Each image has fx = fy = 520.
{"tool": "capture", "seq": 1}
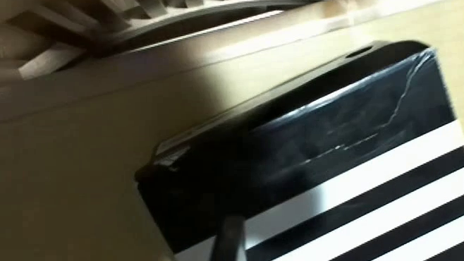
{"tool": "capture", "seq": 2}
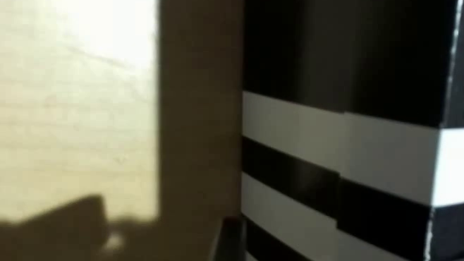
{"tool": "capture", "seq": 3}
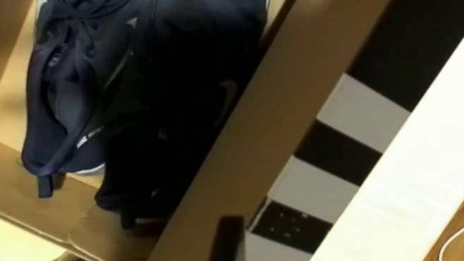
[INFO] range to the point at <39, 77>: 482 mm
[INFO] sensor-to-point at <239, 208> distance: 299 mm
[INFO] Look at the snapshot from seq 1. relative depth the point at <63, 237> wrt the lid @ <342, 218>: 113 mm
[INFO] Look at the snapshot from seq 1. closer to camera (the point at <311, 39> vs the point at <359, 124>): the point at <359, 124>
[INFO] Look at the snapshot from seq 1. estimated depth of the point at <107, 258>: 492 mm
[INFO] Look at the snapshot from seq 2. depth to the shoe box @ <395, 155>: 138 mm
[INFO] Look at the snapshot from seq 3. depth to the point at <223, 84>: 501 mm
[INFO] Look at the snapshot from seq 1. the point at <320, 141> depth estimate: 356 mm
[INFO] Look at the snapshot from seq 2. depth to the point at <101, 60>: 215 mm
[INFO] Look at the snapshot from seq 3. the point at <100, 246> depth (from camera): 506 mm
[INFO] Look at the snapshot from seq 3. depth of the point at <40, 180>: 522 mm
